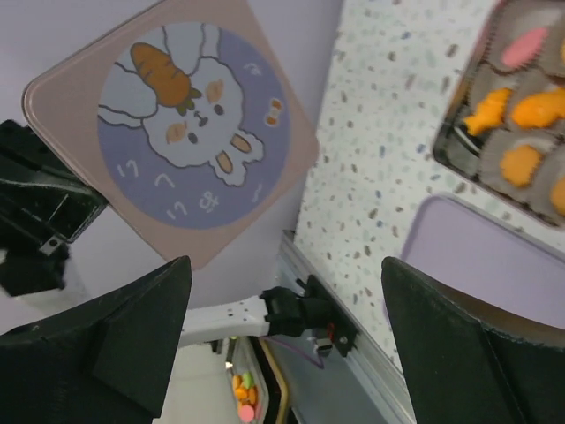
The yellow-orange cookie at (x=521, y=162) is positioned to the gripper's right.
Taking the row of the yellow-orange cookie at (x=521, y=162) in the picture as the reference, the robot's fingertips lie below it.
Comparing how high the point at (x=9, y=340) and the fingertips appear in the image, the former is lower.
